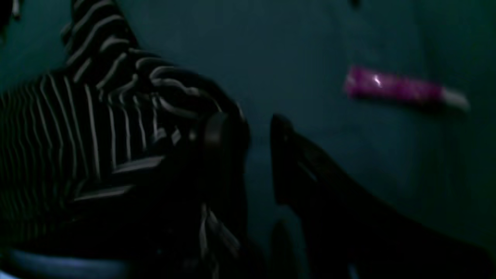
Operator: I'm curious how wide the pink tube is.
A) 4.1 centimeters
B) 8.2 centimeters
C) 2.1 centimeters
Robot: C)
